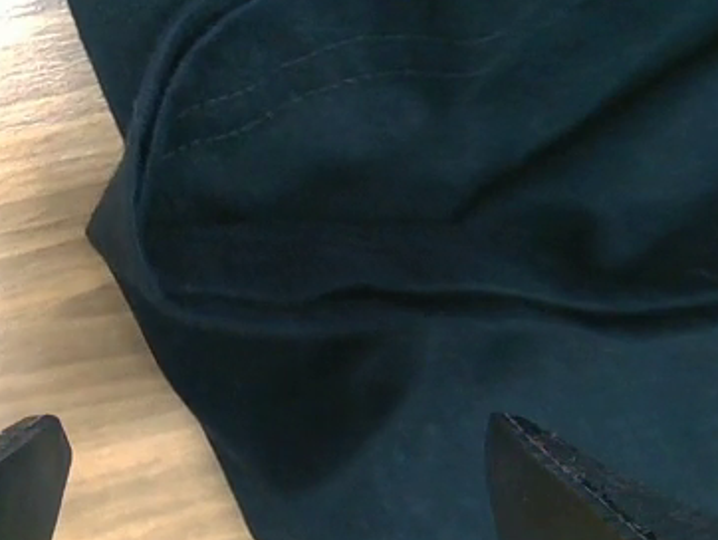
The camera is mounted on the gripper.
greater camera distance (point (209, 122), point (425, 505)) - Point (425, 505).
measured depth of point (361, 159) - 0.150m.
d(point (677, 70), point (623, 247)) - 0.036m.
d(point (361, 159), point (209, 122)) - 0.030m.
